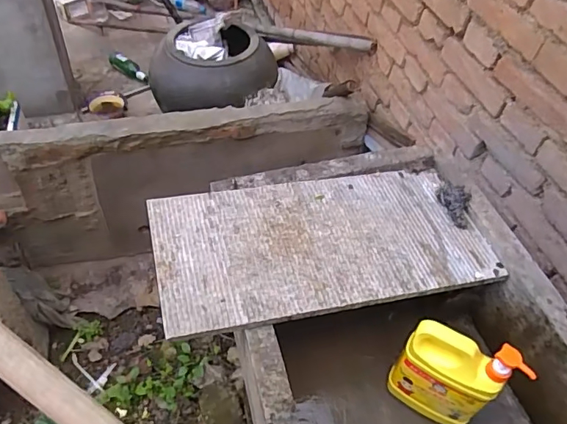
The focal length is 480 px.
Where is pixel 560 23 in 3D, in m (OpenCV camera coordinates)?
(0.460, -0.314, 0.818)

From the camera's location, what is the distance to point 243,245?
2.678 ft

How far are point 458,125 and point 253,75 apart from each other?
695mm

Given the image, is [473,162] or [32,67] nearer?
[473,162]

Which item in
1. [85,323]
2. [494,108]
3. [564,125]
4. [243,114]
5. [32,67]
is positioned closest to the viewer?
[564,125]

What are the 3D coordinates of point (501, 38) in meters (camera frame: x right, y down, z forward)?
(0.418, -0.334, 0.940)

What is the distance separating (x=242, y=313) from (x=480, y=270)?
42.1cm

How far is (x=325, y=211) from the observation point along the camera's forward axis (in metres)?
0.896

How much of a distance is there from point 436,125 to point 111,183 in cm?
89.4

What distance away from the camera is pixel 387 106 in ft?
4.537

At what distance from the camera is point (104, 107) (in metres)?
1.817

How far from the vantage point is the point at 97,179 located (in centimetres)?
133.1

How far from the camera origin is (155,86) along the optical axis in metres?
1.566

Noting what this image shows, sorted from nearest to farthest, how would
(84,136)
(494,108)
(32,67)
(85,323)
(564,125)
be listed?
(564,125), (494,108), (84,136), (85,323), (32,67)

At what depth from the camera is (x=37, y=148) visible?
113.9 cm

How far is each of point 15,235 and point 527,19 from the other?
4.850ft

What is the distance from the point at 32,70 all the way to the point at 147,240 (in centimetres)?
76.2

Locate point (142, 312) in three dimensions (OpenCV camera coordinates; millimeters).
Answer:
(-463, 332, 1560)

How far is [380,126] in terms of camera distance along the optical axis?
135.4 centimetres

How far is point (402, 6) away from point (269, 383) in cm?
100.4

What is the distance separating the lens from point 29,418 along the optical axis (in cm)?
127.3

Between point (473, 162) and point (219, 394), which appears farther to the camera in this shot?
point (219, 394)

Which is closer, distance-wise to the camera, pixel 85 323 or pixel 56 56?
pixel 85 323
